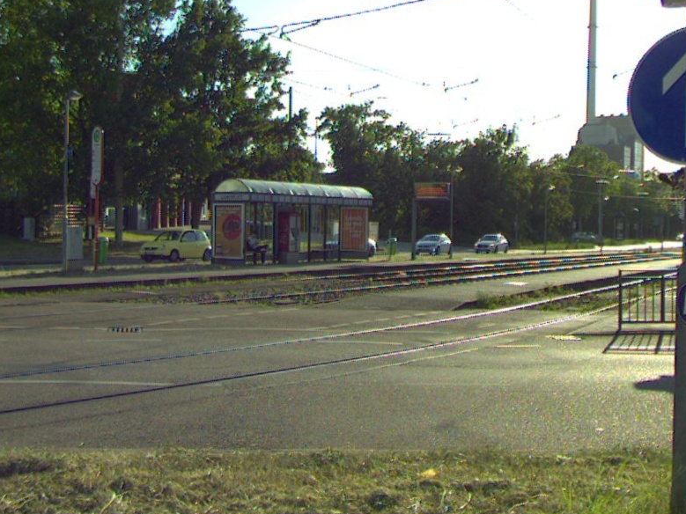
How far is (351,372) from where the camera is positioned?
30.5ft

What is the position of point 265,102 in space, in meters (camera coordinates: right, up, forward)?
(-4.96, 9.38, 54.09)

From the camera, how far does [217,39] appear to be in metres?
48.9

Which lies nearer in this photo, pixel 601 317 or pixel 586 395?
pixel 586 395

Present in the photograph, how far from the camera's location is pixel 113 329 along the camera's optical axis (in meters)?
12.0

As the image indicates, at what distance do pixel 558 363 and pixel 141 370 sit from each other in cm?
471

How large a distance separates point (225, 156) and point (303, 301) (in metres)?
36.4

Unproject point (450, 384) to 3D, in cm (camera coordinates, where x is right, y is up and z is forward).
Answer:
(102, -119, 869)

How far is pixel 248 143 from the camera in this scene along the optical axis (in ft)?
199

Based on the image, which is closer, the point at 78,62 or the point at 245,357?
the point at 245,357

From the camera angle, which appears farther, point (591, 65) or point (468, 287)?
point (468, 287)

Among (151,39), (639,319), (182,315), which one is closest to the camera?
(182,315)

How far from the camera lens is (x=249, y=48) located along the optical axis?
52.7m

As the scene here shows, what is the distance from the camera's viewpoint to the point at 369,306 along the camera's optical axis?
53.5 feet

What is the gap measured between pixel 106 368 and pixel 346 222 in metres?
30.1

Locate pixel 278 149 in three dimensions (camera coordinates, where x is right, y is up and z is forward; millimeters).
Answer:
(-3693, 5830, 48325)

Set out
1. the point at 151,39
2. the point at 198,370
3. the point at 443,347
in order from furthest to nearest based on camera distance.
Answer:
1. the point at 151,39
2. the point at 443,347
3. the point at 198,370

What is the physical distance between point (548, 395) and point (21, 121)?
35575 millimetres

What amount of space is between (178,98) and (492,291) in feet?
94.1

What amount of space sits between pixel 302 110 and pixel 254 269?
2699 centimetres

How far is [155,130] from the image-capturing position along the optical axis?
43097 mm

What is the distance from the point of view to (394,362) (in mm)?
9970

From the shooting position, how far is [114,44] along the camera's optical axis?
149 feet
